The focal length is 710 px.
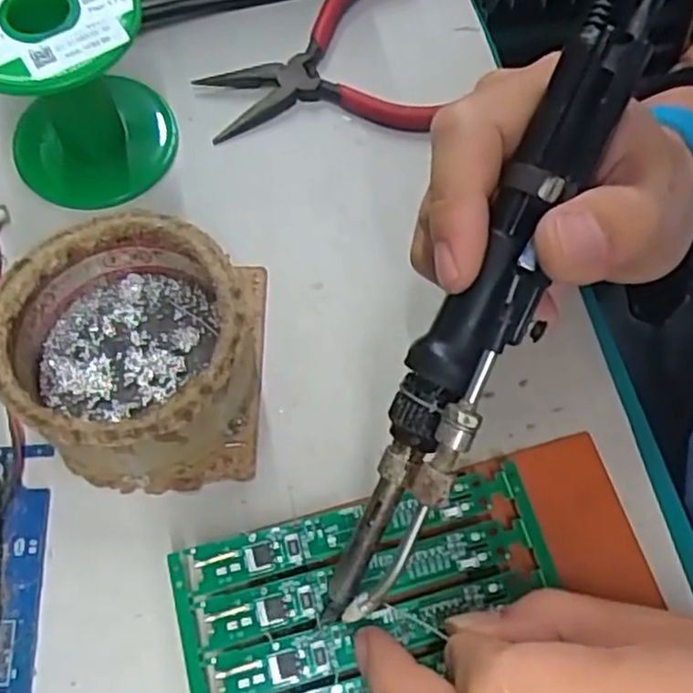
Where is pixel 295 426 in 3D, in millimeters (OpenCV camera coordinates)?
(-19, 30, 265)

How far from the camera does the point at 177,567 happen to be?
0.230 metres

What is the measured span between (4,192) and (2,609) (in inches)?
6.66

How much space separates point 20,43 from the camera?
0.238m

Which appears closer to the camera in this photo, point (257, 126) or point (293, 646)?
point (293, 646)

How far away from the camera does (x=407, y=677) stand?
0.196m

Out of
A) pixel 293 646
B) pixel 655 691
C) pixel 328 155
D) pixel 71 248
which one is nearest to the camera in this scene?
pixel 655 691

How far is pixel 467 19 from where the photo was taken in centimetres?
34.6

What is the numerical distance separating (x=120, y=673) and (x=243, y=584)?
50mm

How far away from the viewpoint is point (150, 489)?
253mm

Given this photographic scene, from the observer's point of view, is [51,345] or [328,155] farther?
[328,155]

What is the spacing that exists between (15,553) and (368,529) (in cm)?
12.3

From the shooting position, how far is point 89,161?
0.303 m

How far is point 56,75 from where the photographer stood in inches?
9.27

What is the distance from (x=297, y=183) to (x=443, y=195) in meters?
0.125

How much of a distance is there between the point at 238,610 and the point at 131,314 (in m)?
0.119

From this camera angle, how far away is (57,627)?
0.235m

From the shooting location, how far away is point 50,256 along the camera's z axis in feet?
0.802

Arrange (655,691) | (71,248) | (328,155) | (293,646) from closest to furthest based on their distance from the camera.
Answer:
(655,691), (293,646), (71,248), (328,155)

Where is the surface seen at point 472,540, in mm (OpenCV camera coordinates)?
(42, 65, 239)

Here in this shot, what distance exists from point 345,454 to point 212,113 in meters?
0.167

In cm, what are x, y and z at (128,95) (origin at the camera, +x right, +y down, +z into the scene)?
(-9.6, -11.1, 31.0)

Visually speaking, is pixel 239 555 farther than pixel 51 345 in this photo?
No
